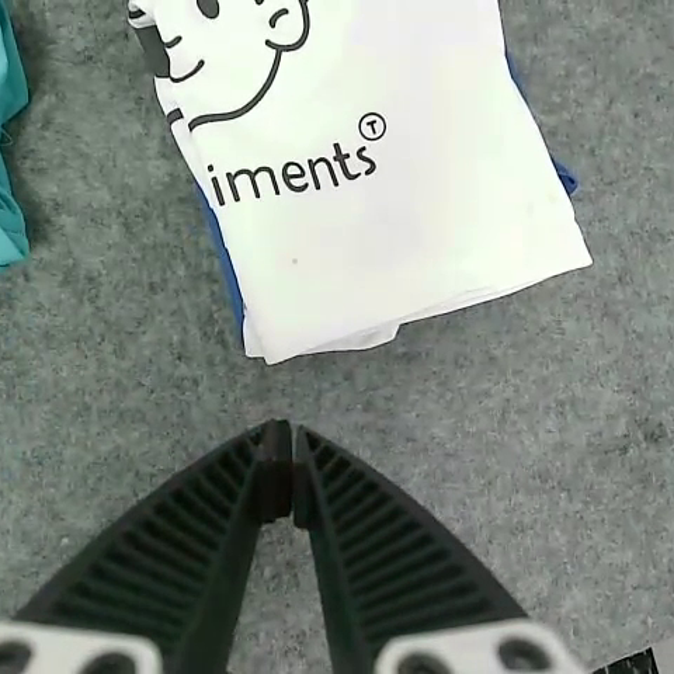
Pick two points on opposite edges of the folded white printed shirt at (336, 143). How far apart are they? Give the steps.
Physical span ~ 13.9 cm
Opposite edges: (202, 191), (512, 81)
Span in the image = sqrt((512 - 202)**2 + (191 - 81)**2) = 329 px
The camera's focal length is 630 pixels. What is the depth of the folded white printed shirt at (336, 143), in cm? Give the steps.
Distance from the camera = focal length * physical span / span in the image = 630 * 13.9 / 329 = 26.6 cm
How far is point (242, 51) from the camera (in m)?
0.256
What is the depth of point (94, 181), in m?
0.275
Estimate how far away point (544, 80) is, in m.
0.320
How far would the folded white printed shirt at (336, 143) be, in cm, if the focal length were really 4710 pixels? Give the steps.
Distance from the camera = focal length * physical span / span in the image = 4710 * 13.9 / 329 = 199.0 cm
